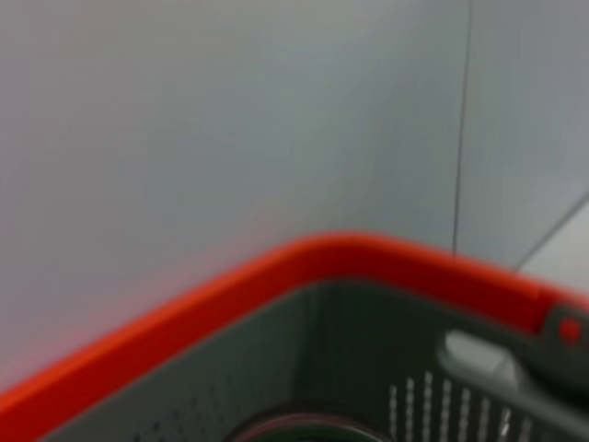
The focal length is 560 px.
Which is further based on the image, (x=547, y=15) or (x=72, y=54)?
(x=547, y=15)

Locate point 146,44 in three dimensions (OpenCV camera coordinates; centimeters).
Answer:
(-5.2, -6.7, 20.9)

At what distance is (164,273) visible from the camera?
24.7 cm

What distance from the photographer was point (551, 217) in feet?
1.890

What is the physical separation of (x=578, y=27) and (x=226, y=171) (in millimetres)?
382

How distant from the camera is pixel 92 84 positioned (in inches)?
7.84

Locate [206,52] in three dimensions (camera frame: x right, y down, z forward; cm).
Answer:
(-3.3, -7.0, 22.8)

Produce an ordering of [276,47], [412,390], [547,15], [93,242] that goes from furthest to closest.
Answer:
1. [547,15]
2. [412,390]
3. [276,47]
4. [93,242]

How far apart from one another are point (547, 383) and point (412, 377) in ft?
0.211

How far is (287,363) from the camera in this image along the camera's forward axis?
299 millimetres

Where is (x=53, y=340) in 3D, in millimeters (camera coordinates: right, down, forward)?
(-91, 45, 220)

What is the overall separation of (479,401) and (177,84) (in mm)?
203

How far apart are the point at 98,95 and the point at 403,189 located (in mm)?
216

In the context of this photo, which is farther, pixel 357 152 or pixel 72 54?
pixel 357 152

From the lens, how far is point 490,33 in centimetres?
37.7

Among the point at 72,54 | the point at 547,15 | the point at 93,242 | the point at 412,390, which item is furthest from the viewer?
the point at 547,15

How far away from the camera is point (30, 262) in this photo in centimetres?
20.4

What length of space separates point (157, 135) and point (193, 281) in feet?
0.235

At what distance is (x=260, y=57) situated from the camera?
248 mm

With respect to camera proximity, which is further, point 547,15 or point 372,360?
point 547,15

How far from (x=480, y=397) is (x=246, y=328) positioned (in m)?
0.118

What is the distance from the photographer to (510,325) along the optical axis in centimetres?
24.3

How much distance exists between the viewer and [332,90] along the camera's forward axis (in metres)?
0.286
